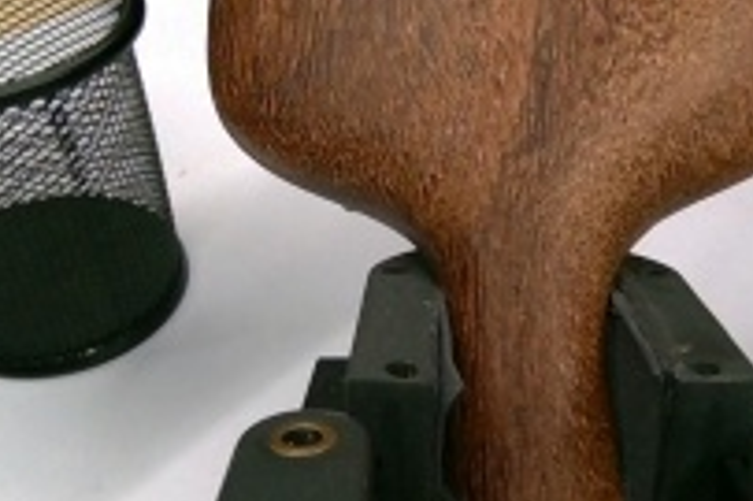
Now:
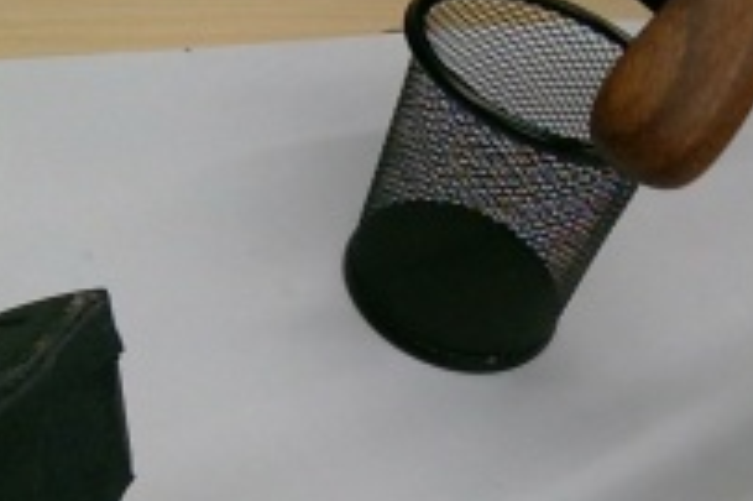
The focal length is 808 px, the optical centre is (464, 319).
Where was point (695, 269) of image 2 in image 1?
hidden
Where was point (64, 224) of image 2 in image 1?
out of view
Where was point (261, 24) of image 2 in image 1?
out of view
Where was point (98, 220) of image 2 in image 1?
out of view
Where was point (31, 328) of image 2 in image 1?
on the gripper
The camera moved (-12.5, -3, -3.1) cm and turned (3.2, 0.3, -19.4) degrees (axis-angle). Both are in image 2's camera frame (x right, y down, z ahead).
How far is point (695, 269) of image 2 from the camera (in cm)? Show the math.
Same point in image 1: hidden, so can't triangulate
Depth by eye ≈ 36.8 cm
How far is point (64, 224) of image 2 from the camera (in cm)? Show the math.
Same point in image 1: out of view, so can't triangulate
Depth by eye ≈ 26.5 cm
